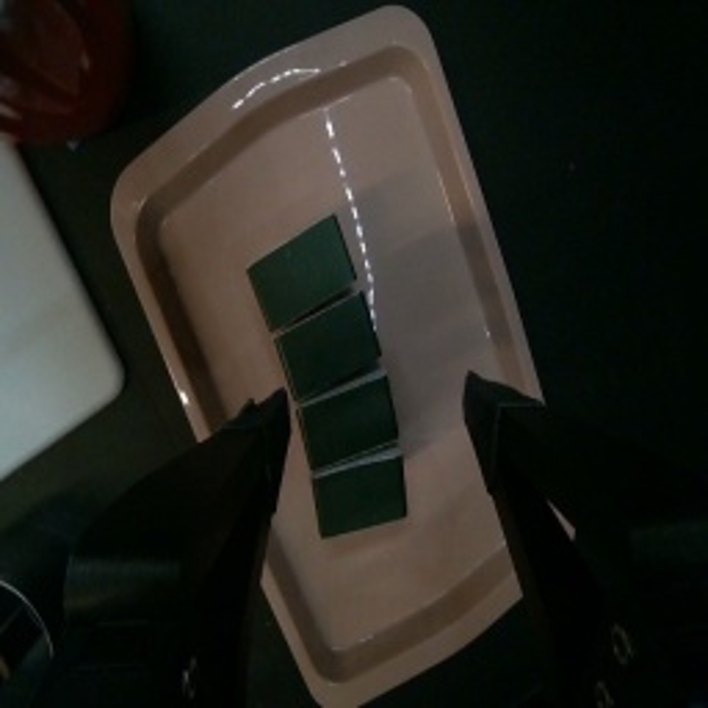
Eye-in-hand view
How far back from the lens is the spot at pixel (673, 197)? About 0.213 meters.
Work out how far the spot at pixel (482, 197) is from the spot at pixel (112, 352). ~0.170 meters
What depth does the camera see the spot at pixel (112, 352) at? 0.187 meters from the camera.
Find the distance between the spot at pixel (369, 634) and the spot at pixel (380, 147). Around 0.177 meters, point to point.
